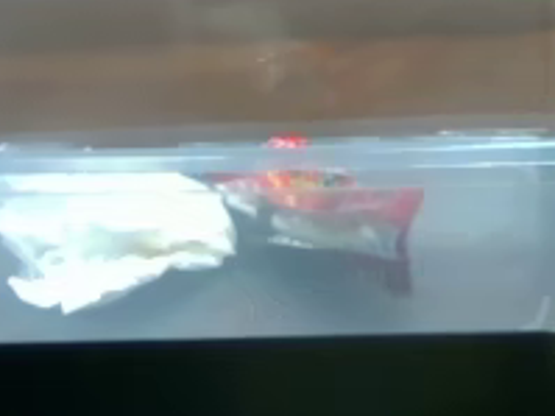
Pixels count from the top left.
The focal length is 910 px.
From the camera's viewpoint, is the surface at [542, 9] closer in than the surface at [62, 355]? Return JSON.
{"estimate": false}
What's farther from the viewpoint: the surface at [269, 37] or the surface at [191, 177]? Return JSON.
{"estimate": "surface at [269, 37]"}
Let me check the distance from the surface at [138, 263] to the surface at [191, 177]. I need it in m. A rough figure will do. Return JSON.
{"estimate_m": 0.04}
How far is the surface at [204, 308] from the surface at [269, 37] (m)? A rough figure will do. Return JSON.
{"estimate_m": 0.18}
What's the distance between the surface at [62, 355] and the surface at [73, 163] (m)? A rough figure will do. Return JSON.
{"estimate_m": 0.06}
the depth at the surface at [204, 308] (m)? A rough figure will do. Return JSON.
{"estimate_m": 0.32}
